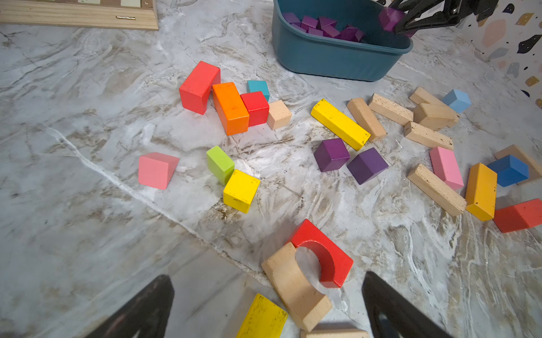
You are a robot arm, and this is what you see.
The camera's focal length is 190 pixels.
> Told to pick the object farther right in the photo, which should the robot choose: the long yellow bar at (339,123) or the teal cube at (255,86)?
the long yellow bar
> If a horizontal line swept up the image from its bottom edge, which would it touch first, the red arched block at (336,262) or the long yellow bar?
the red arched block
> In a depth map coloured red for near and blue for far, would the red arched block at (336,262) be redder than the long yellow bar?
yes
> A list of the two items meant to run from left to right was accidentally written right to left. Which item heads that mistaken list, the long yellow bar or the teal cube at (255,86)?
the long yellow bar
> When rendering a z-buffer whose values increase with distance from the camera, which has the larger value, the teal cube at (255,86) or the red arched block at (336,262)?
the teal cube
